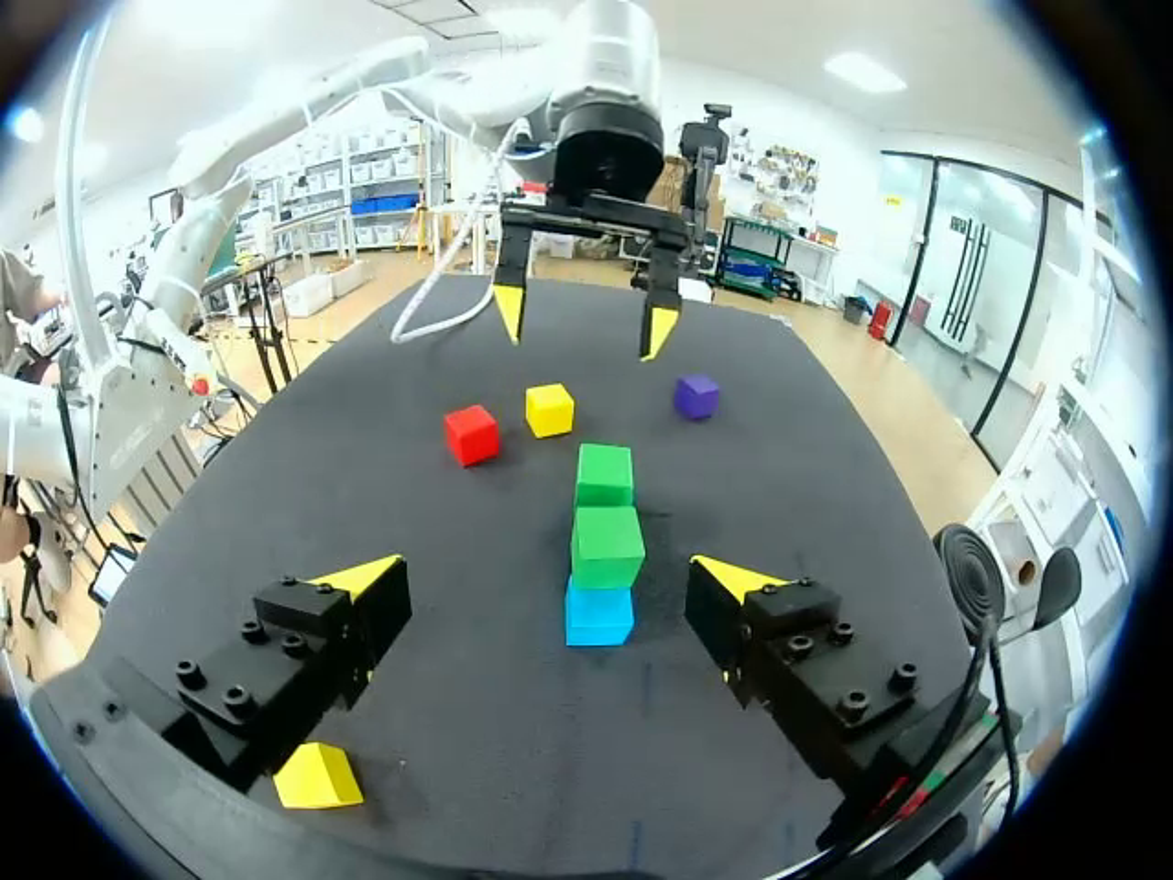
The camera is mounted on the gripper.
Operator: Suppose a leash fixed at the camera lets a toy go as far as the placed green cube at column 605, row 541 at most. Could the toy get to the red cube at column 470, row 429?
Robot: no
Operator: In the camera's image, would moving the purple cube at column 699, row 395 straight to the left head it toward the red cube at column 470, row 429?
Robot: yes
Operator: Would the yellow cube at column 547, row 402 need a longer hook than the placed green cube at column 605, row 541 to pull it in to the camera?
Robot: yes
